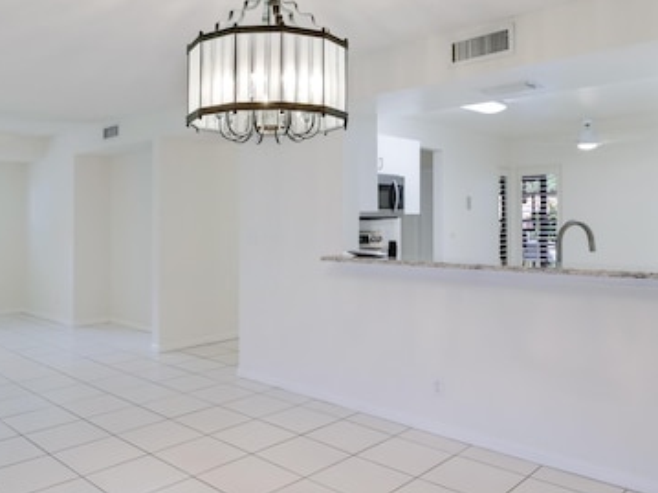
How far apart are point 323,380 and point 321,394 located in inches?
4.2

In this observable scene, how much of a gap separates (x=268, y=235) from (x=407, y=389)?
1.65 metres

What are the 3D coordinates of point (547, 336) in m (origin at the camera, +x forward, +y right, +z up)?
(3.44, 1.19, -0.49)

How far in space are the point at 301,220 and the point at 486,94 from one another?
5.30 ft

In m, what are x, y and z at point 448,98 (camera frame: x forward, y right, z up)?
(4.10, 0.80, 1.01)

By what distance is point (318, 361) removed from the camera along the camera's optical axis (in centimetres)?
459

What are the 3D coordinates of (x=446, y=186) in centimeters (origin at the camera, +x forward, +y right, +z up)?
(723, 137, 73)

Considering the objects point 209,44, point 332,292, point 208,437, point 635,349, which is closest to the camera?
point 209,44

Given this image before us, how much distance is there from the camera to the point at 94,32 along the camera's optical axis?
352 cm

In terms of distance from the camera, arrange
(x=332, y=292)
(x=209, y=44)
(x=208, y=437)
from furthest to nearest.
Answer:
(x=332, y=292) > (x=208, y=437) > (x=209, y=44)

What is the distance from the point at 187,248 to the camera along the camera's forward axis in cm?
638

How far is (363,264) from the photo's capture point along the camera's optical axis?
13.7 ft

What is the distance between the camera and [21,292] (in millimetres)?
8516

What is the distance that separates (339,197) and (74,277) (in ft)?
14.8

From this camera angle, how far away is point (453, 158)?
7.38 m

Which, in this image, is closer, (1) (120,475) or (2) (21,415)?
(1) (120,475)

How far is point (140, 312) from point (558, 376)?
5375mm

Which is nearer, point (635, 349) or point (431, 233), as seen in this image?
point (635, 349)

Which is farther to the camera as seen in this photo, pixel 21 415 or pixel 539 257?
pixel 539 257

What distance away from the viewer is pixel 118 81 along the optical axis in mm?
4759

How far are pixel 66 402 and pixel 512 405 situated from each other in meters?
3.11

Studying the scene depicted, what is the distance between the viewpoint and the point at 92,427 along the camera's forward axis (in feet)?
12.7

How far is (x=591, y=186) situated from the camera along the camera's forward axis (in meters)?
7.68
